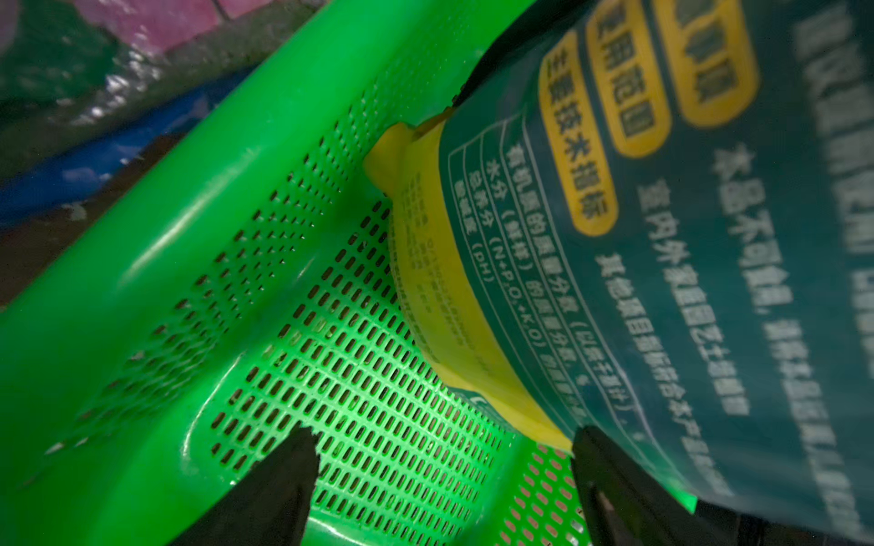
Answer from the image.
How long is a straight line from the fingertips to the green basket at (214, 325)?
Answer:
91 millimeters
